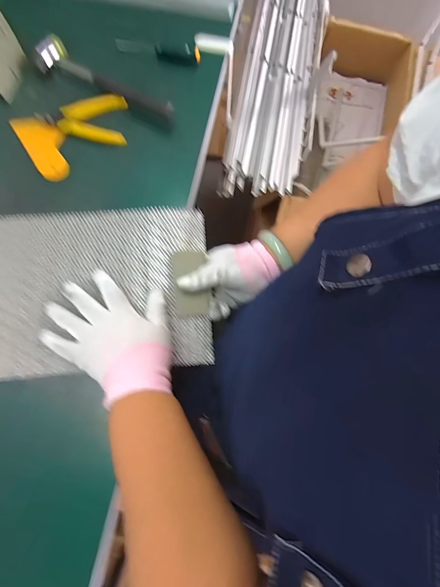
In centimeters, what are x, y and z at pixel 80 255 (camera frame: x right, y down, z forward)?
(-18.2, -4.9, 36.3)

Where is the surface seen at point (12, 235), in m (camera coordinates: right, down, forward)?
(-0.269, -0.075, 0.360)

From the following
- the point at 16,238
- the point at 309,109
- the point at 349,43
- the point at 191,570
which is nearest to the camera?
the point at 191,570

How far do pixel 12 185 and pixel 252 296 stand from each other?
49.0cm

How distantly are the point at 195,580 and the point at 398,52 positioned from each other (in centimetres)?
112.3

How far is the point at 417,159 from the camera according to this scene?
0.684 feet

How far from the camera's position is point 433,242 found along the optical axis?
14.6 cm

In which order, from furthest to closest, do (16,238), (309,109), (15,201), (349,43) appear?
(349,43) → (309,109) → (15,201) → (16,238)

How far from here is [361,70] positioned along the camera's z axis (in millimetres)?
812

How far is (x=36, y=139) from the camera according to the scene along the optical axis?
1.288ft

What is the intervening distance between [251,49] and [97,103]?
46.2 cm

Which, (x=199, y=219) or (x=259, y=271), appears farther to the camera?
(x=199, y=219)

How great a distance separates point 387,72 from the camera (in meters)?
0.794

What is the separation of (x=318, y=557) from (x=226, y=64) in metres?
0.608

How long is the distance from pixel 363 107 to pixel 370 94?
48mm

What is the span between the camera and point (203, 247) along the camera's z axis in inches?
14.75

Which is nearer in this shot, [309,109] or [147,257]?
[147,257]

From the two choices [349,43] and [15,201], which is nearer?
[15,201]

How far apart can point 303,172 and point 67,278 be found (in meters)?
0.674

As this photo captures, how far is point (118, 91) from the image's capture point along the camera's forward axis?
0.414m

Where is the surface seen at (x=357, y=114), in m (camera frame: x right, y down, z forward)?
(0.412, -0.534, 0.829)

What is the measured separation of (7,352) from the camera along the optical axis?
327 millimetres

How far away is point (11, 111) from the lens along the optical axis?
0.423 m
